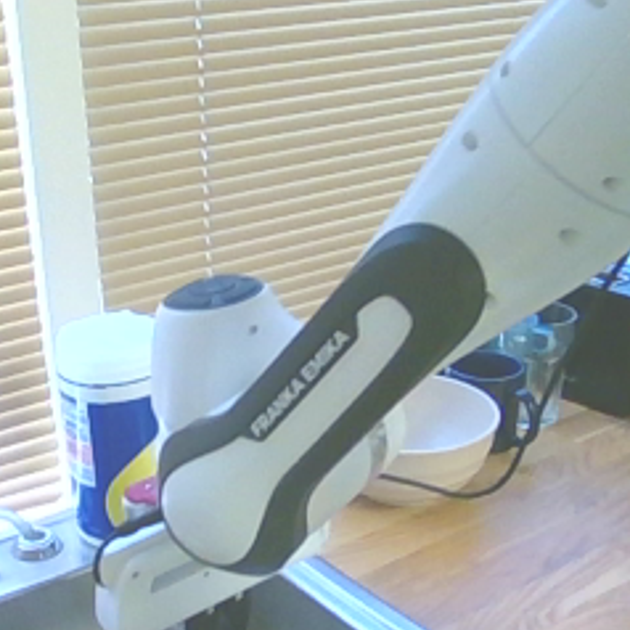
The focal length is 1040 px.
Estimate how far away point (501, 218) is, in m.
0.469
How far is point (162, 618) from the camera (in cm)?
76.1
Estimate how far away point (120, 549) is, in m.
0.730
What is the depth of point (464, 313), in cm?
47.8
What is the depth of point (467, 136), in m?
0.482
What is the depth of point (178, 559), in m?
0.748
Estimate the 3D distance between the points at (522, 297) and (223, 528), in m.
0.205
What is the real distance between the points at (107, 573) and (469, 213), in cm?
37.9
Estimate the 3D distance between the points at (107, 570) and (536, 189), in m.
0.405
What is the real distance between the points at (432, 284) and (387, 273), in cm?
2.2
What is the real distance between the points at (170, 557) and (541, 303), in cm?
34.5
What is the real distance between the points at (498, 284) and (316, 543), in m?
0.397
